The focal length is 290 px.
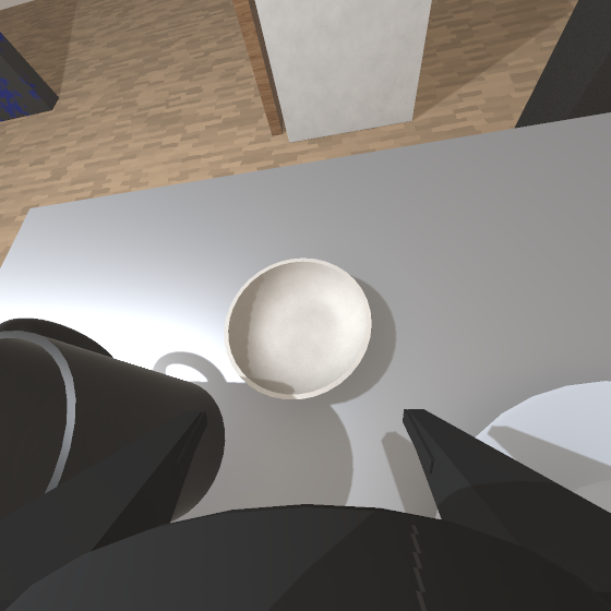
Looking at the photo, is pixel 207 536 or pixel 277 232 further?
pixel 277 232

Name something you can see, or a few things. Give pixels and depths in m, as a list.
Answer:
- mug (94,412): 0.099 m
- bowl (297,328): 0.209 m

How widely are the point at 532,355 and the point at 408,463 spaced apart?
103mm

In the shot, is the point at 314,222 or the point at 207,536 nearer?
the point at 207,536

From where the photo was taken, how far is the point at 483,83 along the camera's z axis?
1408 mm

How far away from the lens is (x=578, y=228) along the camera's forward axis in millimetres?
207

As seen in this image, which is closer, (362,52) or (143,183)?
(362,52)

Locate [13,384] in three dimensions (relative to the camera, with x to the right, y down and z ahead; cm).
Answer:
(-13.9, 3.8, 13.6)

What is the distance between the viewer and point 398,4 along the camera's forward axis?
1008 millimetres

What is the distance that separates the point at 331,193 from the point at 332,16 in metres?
1.22

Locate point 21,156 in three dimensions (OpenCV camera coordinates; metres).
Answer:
(-1.865, -0.977, 1.878)

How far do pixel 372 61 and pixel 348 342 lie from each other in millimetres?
1420

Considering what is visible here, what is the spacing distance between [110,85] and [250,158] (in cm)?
151.6

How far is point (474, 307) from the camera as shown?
0.20 m

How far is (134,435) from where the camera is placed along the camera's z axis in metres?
0.11

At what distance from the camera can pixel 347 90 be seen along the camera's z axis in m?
1.25

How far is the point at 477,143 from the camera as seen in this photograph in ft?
0.84

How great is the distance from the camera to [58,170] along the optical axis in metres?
1.74
